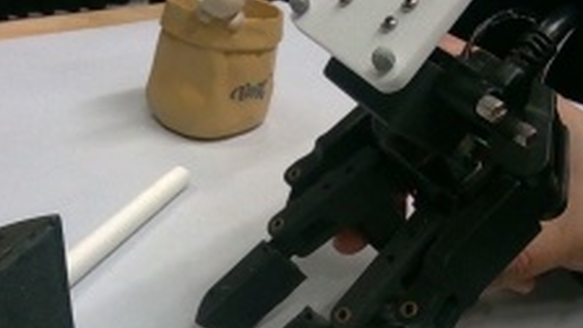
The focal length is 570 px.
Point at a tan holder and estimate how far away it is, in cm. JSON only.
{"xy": [212, 76], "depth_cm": 34.1}
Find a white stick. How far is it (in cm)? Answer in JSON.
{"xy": [115, 230], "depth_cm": 25.6}
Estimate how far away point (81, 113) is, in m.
0.367
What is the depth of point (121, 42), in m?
0.495
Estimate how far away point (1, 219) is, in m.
0.262
